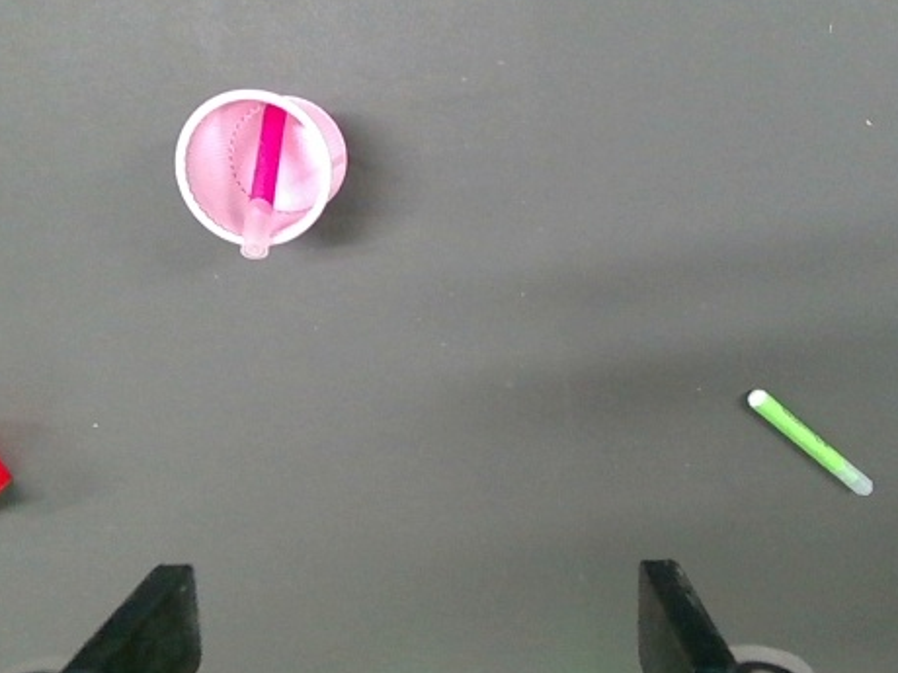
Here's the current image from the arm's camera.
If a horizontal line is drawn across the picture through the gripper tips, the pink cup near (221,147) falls above it.
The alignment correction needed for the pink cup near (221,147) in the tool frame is 0.15 m left and 0.15 m up.
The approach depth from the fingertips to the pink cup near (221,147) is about 0.34 m.
